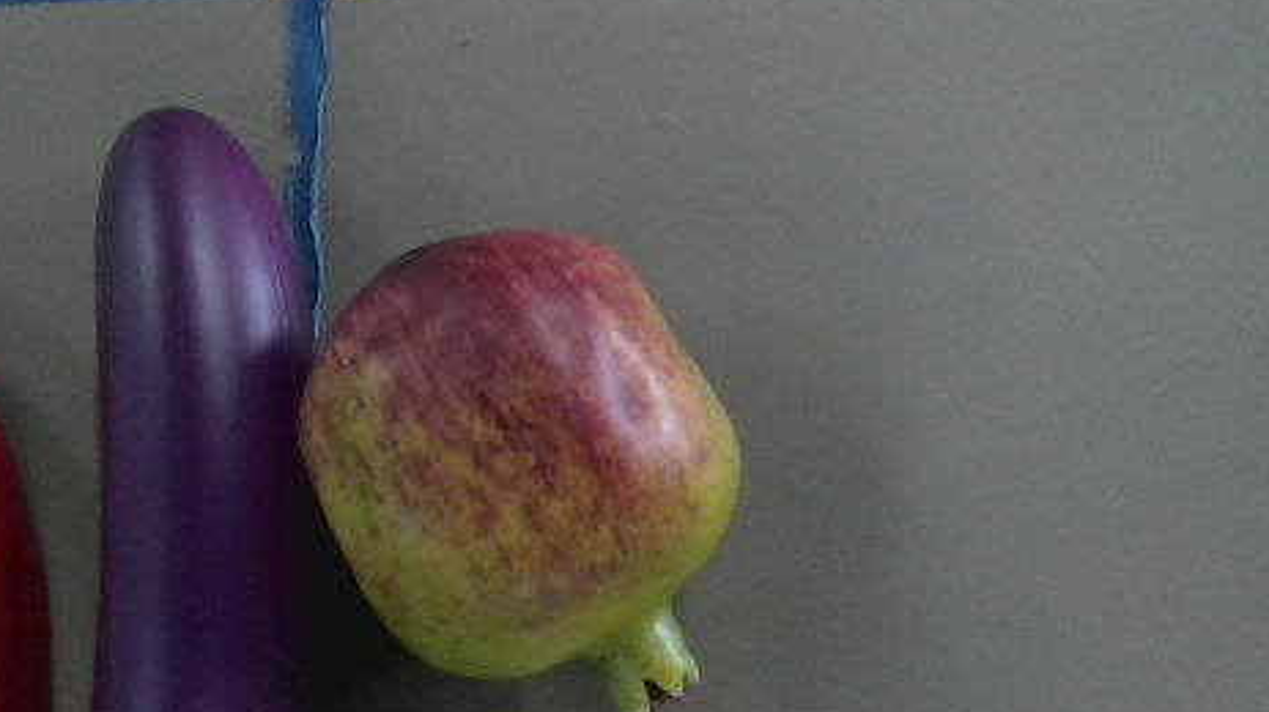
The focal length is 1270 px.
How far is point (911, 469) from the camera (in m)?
0.26
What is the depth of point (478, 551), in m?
0.20
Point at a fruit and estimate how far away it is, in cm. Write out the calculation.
Location: (522, 447)
Edge pixels: (469, 675), (565, 236)
Apparent span = sqrt((565 - 469)^2 + (675 - 236)^2) = 449 px
True span ≈ 7.4 cm
Distance = focal length * true span / apparent span = 1270 * 7.4 / 449 = 20.9 cm
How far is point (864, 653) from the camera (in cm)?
25.5
